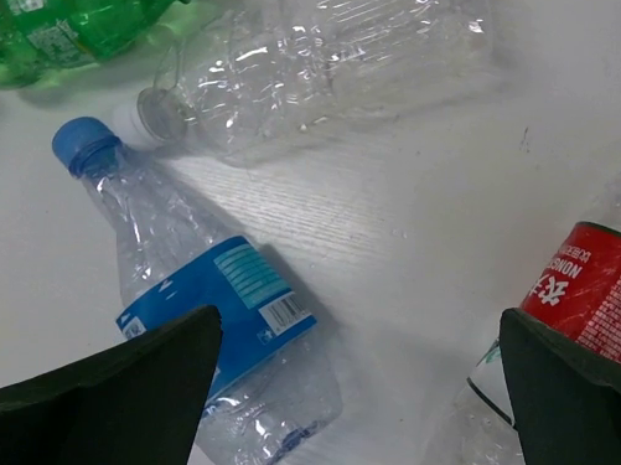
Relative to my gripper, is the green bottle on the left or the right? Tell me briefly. Going by the photo, left.
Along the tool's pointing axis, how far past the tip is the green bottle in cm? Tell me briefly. Approximately 17.4 centimetres.
